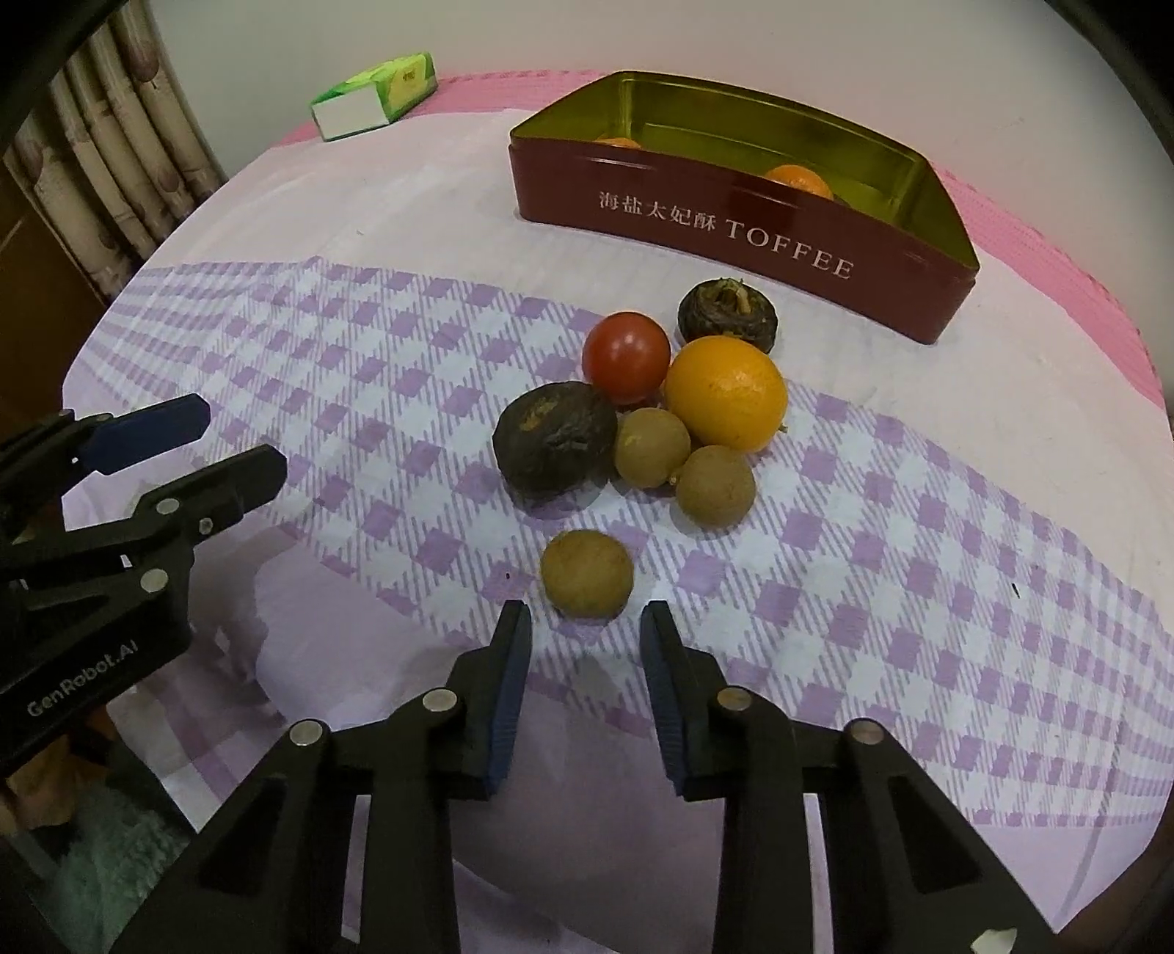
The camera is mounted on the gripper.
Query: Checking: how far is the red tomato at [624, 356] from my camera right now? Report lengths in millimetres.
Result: 138 mm.
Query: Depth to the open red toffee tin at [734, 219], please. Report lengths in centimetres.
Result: Maybe 16 cm.
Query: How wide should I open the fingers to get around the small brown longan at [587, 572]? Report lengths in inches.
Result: 1 in, roughly.
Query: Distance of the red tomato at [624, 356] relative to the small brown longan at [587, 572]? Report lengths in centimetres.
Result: About 7 cm apart.
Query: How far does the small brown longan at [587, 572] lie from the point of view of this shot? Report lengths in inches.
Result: Estimated at 5 in.
